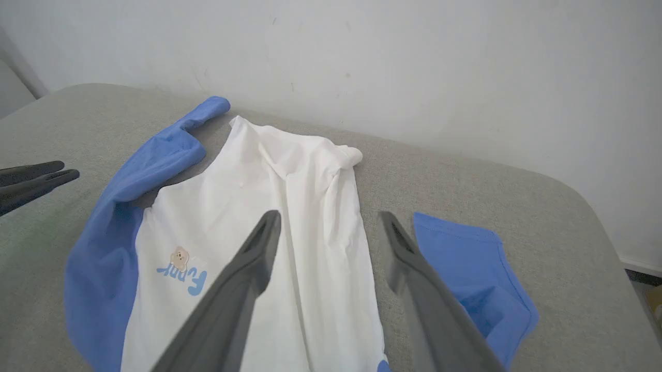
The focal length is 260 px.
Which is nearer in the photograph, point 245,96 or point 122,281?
point 122,281

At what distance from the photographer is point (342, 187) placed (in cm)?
32.8

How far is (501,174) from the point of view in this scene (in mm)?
412

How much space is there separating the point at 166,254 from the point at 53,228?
15.4cm

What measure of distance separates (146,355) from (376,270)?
213 millimetres

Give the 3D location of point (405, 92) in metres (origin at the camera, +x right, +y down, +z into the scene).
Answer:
(0.152, -0.186, 0.511)

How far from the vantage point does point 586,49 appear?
14.52 inches

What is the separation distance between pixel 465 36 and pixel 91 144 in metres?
0.617

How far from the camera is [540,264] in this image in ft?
0.959

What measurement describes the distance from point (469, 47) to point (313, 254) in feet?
1.397

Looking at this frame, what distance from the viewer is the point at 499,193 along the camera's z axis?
0.371 meters

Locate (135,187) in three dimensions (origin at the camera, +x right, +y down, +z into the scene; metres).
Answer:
(-0.226, 0.003, 0.293)

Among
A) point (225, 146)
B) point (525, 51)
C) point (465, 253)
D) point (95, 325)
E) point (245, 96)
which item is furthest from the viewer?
point (245, 96)

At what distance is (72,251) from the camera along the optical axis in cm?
23.5

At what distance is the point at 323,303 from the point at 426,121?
44.7 cm

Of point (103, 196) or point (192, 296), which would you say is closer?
point (192, 296)

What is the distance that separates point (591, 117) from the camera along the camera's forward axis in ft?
1.417

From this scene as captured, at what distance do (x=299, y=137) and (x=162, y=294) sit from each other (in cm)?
27.4

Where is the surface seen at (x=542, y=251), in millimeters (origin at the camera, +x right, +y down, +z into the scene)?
(262, 83, 306)

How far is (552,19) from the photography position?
0.359 m

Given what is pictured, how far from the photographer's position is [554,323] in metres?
0.246

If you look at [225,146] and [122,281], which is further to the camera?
[225,146]

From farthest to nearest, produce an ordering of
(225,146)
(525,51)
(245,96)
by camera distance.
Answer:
(245,96)
(525,51)
(225,146)
